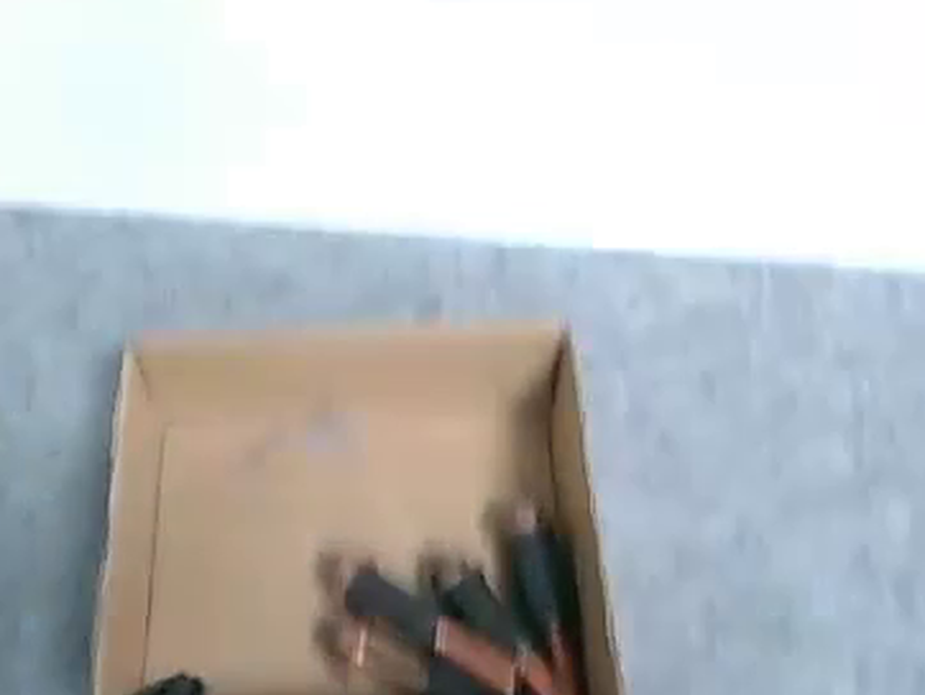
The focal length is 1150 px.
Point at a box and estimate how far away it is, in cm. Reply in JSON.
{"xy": [269, 448], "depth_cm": 43.3}
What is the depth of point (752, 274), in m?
0.46
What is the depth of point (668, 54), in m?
0.41
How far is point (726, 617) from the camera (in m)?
0.38
